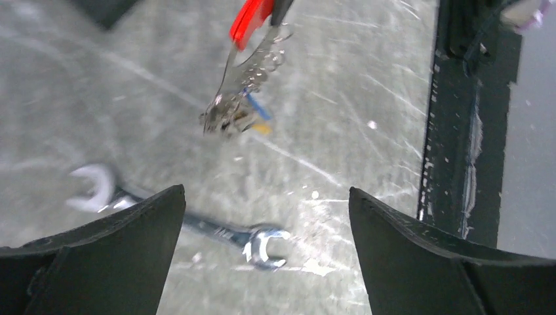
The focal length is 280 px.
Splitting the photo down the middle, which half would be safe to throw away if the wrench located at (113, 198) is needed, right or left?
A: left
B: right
B: right
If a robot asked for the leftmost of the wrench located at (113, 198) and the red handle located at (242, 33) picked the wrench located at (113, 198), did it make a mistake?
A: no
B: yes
A: no
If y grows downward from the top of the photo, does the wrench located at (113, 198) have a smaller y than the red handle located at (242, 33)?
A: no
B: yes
A: no
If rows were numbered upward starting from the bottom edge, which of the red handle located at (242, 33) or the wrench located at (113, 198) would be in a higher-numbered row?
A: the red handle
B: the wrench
A: the red handle
